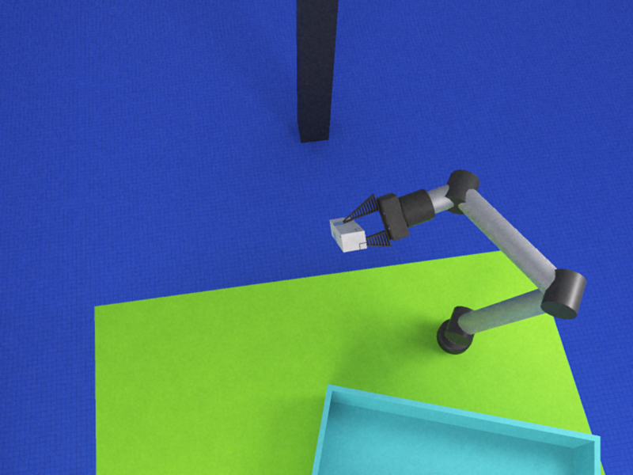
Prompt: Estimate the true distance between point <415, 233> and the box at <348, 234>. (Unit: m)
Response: 1.28

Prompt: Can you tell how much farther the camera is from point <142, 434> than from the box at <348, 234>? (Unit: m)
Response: 0.23

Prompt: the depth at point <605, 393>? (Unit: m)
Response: 2.24

